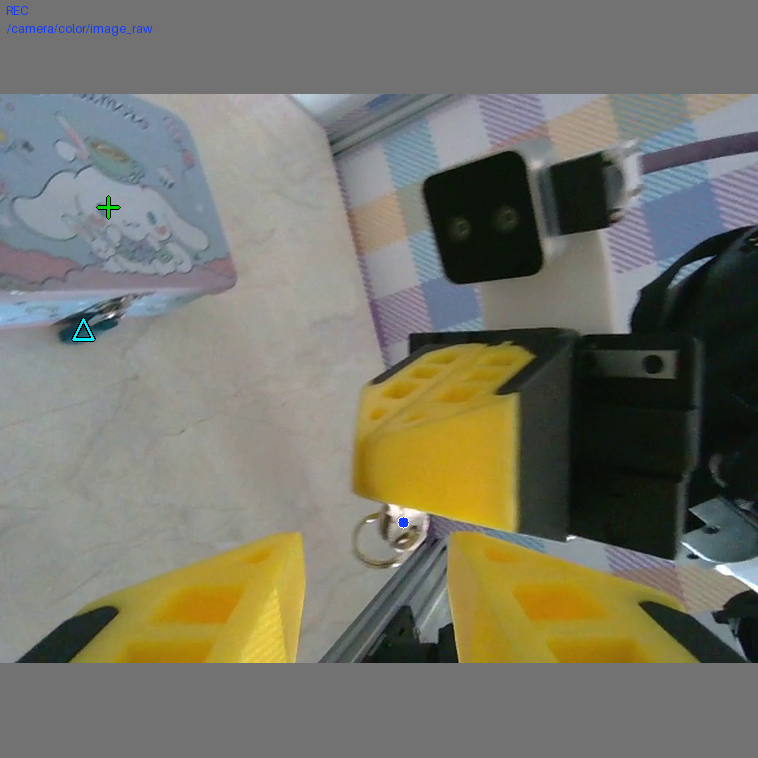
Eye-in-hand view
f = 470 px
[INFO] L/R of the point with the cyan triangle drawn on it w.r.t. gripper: left
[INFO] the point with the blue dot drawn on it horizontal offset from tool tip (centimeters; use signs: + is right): 0.7
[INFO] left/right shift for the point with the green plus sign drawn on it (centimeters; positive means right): -14.7
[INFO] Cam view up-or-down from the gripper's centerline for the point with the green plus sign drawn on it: up
